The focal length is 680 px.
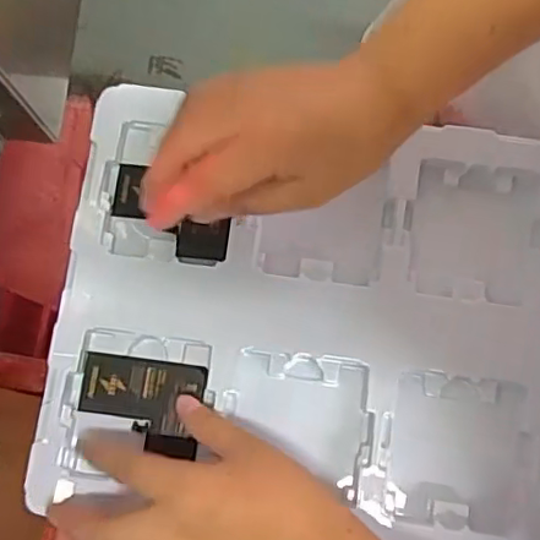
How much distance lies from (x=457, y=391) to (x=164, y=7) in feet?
2.806

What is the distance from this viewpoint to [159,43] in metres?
1.064

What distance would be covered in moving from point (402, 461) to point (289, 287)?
0.130 metres

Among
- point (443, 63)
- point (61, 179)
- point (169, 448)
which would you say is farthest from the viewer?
point (61, 179)

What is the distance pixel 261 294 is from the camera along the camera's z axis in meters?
0.437

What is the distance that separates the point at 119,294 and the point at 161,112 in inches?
4.91

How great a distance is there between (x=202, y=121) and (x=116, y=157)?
0.151 metres

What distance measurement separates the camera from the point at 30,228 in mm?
965

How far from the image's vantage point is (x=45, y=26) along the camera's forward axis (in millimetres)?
1078

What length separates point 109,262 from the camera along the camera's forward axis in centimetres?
44.2

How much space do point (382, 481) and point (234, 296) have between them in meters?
0.147

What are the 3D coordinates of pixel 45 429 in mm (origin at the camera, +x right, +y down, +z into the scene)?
(-138, 98, 424)

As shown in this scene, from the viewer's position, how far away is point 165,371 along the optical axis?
1.426 ft

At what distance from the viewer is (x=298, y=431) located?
1.409 ft

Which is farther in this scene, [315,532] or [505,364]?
[505,364]

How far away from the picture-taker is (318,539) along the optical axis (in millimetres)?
331

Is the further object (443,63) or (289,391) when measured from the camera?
(289,391)

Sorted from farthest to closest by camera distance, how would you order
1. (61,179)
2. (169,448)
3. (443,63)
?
(61,179) → (169,448) → (443,63)

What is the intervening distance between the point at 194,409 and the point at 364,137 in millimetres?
197

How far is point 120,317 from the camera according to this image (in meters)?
0.434

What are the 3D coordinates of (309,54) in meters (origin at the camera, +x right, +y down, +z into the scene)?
(0.061, -0.332, 1.055)

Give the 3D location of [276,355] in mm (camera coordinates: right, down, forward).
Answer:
(4, 55, 435)

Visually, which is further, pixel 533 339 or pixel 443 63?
pixel 533 339
